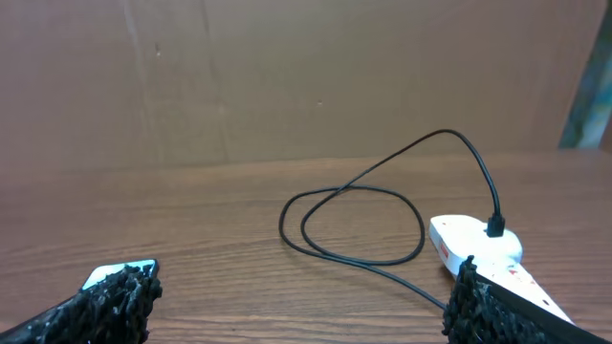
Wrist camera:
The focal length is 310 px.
Depth-wise, along the approach, the connector at pixel (495, 225) lies in front of the fingers by 174mm.
The off-center distance of the connector at pixel (495, 225) from the gripper centerline is 181mm right.
